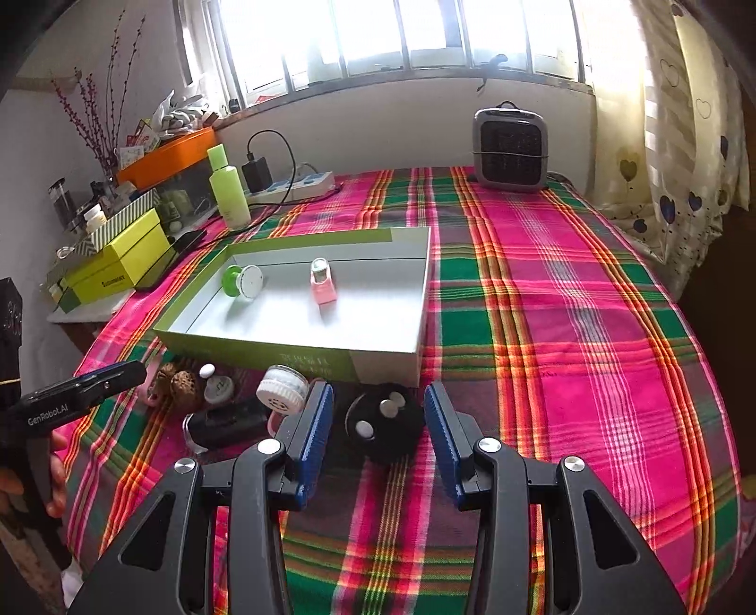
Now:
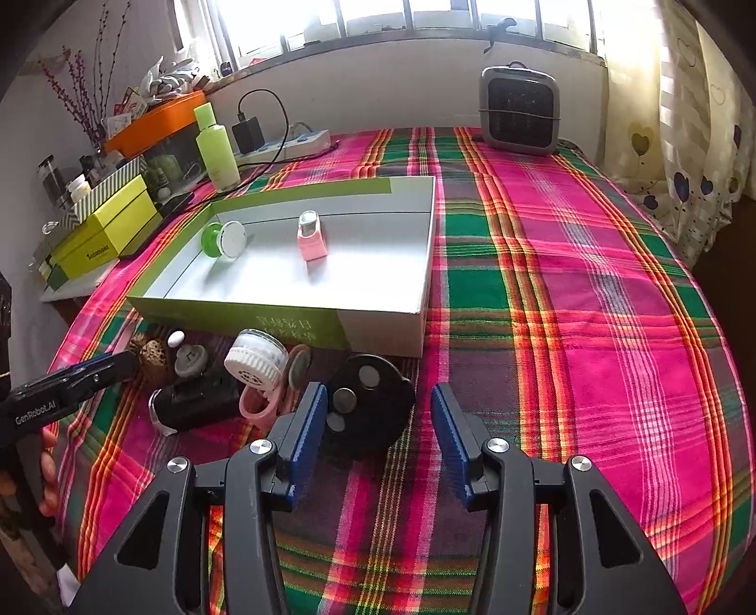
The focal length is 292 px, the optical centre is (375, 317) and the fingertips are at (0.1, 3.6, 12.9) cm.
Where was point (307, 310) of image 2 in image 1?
[323, 350]
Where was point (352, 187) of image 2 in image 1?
[357, 236]
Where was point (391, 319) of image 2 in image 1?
[392, 357]
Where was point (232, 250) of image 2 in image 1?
[251, 292]
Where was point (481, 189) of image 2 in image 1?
[473, 233]
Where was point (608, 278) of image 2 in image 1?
[585, 311]
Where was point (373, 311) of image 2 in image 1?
[378, 351]
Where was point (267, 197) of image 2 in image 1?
[279, 243]
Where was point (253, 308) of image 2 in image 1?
[276, 347]
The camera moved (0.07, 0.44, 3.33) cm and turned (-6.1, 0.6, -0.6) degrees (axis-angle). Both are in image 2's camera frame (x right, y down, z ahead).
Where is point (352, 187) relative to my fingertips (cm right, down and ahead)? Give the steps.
Same point in image 1: (357, 236)
Lens distortion: too large to triangulate
Depth by eye ≈ 23.3 cm
Right of the camera ≈ -2.0 cm
Down from the camera ≈ -11.2 cm
Offset = (right, down, depth) - fingertips = (-2.0, -11.2, 23.3) - (0.1, 3.6, 12.9) = (-2.1, -14.8, 10.4) cm
Between the fingers? no
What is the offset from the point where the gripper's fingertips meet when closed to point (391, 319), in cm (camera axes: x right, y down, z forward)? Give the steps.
Same point in image 1: (392, 357)
Lens distortion: small
With the camera's turn undone = (392, 357) rotated by (6.1, -0.6, 0.6) degrees = (389, 326)
Parallax in y = 326 - 319 = 7 px, too small to triangulate
Depth by eye ≈ 12.9 cm
Right of the camera = (x - centre x) · depth / focal length = (391 - 375) · 12.9 / 292 = 0.7 cm
Down from the camera = (y - centre y) · depth / focal length = (319 - 317) · 12.9 / 292 = 0.1 cm
Offset = (right, down, depth) - fingertips = (0.7, 0.1, 12.9) - (0.1, 3.6, 12.9) = (0.6, -3.5, 0.0) cm
Between the fingers? no
